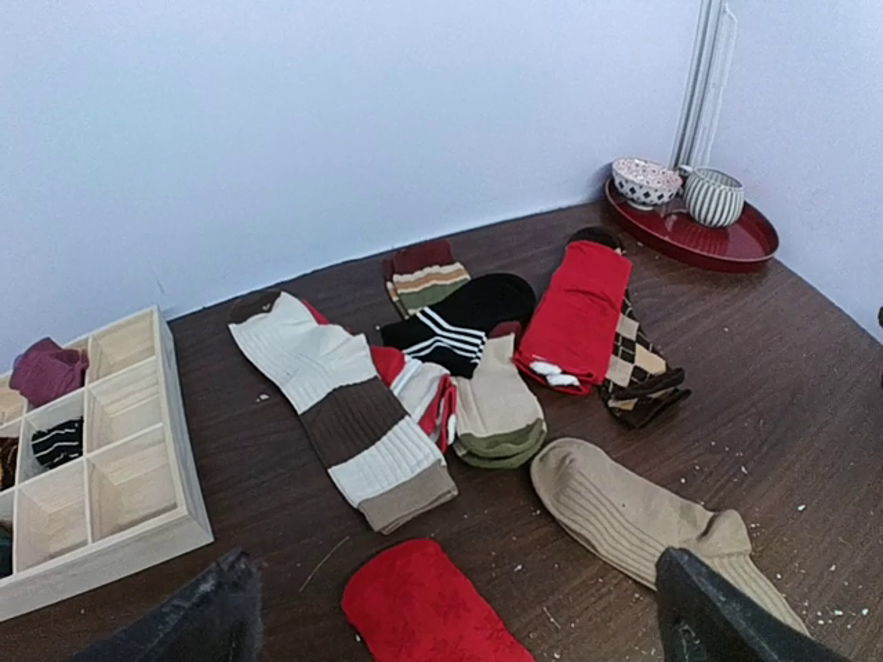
Question: Which of the two, the tan sock at (x=614, y=510) or the red sock at (x=571, y=331), is closer to the fingers of the gripper?
Answer: My pick is the tan sock.

